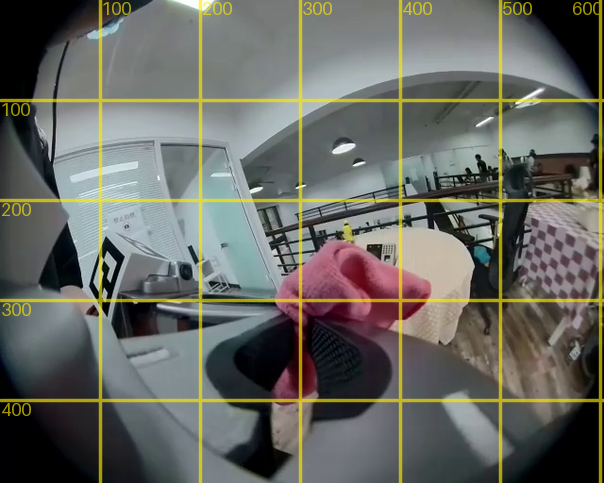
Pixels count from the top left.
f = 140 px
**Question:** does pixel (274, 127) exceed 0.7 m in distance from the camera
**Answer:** yes

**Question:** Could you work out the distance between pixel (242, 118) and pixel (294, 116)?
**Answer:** The distance of pixel (242, 118) from pixel (294, 116) is about 1.07 m.

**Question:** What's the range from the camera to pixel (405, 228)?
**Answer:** The distance between the lens and pixel (405, 228) is 1.15 m.

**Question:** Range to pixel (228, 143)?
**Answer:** The distance between the lens and pixel (228, 143) is 1.84 m.

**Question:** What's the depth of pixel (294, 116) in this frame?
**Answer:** Pixel (294, 116) has a depth from the camera of 1.46 m.

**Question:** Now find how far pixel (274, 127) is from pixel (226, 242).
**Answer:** Pixel (226, 242) and pixel (274, 127) are 2.15 m apart.

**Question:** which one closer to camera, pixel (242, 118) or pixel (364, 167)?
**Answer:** Between pixel (242, 118) and pixel (364, 167), the lens is nearest to pixel (242, 118).

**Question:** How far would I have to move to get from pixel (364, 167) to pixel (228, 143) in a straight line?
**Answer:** The distance separating pixel (364, 167) and pixel (228, 143) is roughly 6.99 m.

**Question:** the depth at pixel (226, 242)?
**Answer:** Pixel (226, 242) appears at a camera distance of 2.58 m.

